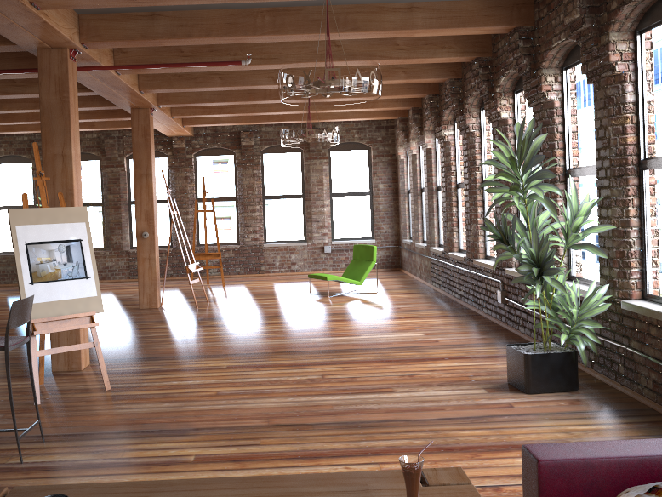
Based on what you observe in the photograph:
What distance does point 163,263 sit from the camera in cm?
1628

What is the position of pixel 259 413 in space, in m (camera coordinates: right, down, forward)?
(-0.52, 1.20, 5.51)

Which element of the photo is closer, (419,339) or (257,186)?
(419,339)

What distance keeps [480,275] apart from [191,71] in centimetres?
441

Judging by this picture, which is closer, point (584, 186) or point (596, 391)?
point (596, 391)

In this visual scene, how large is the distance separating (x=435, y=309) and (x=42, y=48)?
20.0 feet

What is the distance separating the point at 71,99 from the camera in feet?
23.0

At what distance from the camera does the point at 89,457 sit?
182 inches

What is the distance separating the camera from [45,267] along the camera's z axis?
618cm

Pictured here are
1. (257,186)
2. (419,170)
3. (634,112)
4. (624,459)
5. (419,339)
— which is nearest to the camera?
(624,459)

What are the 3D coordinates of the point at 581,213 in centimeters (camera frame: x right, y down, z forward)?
(181, -26, 556)

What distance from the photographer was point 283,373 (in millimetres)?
6798

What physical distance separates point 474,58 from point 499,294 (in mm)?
2753

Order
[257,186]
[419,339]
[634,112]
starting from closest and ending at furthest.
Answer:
[634,112] < [419,339] < [257,186]

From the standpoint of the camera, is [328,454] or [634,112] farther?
[634,112]

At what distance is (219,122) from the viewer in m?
14.3

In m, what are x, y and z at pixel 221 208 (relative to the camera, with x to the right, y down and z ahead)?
(-2.41, -0.89, 16.46)

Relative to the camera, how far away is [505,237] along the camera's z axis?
5.96m

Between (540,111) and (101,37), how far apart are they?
14.0ft

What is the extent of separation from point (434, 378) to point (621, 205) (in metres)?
2.04

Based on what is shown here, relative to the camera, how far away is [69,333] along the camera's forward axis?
711 centimetres

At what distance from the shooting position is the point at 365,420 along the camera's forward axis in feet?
17.2

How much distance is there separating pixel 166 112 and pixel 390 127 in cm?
577
